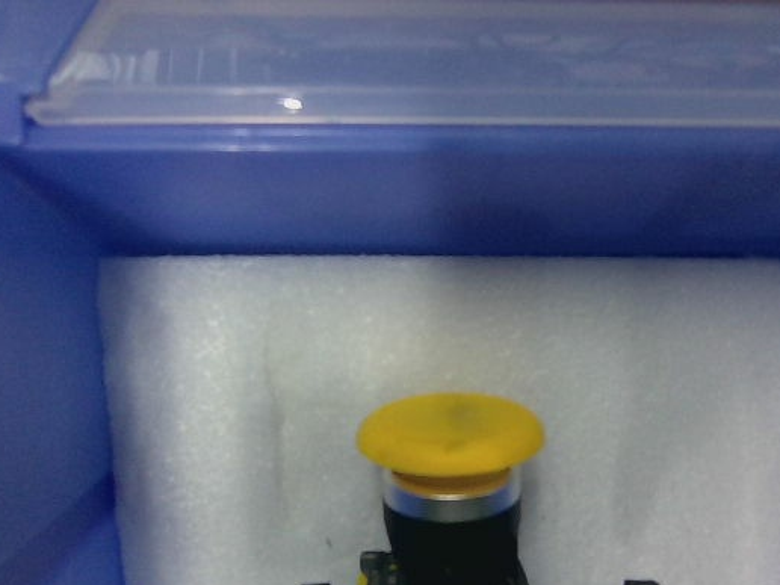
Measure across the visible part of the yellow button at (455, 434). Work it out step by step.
Actual size ≈ 3.8 cm
Opposite edges: (359, 434), (543, 434)
Apparent size = 543 − 359 = 184 px
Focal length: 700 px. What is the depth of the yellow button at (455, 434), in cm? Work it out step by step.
Distance = focal length × actual size ÷ apparent size = 700 × 3.8 ÷ 184 = 14.5 cm
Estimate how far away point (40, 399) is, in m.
0.135
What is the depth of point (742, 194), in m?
0.139
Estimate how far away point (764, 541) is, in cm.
17.4
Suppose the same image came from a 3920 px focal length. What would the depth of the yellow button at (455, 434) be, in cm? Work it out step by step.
Distance = focal length × actual size ÷ apparent size = 3920 × 3.8 ÷ 184 = 81.0 cm
